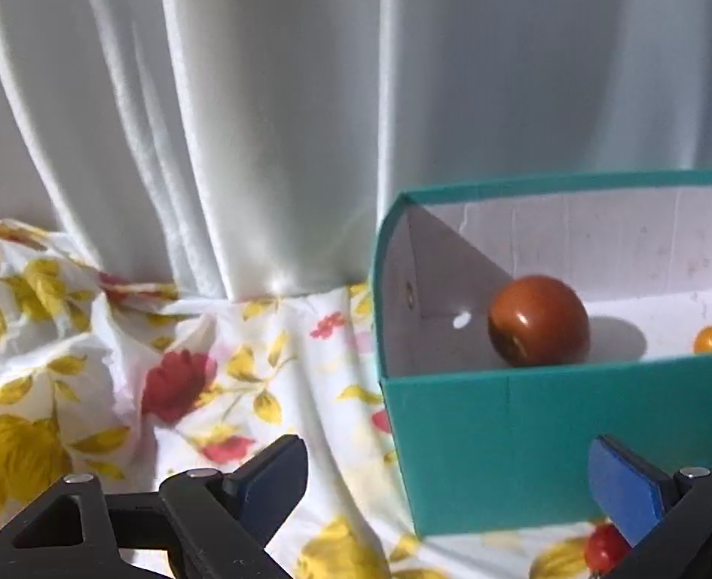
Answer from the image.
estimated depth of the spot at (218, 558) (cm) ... 7.3
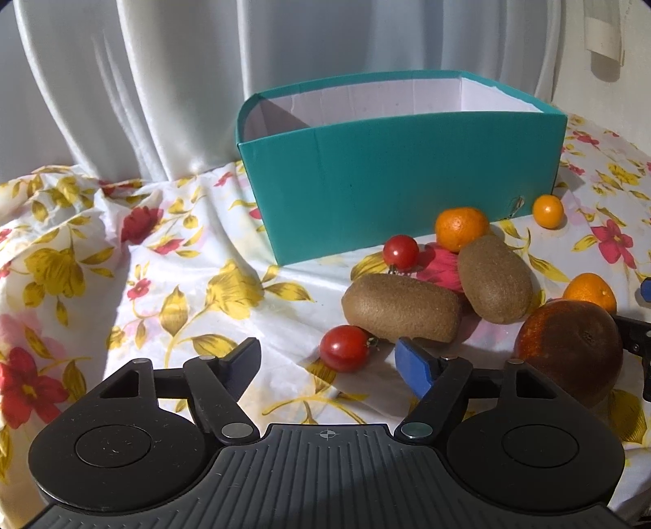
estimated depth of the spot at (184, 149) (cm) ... 39.2
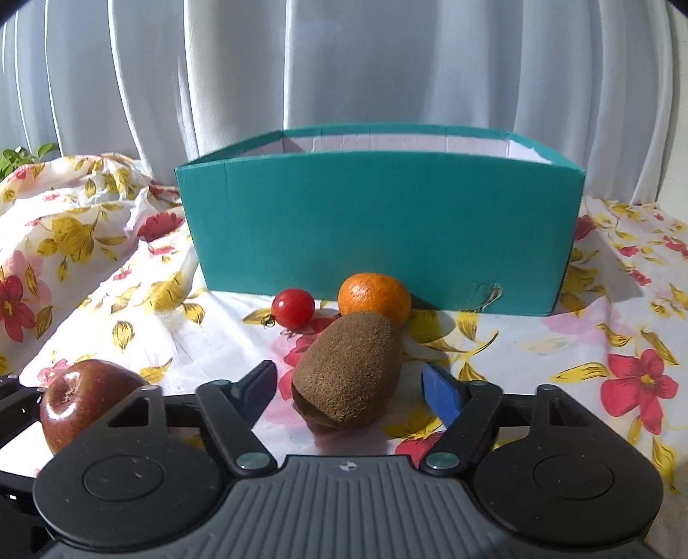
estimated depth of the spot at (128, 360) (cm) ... 19.1
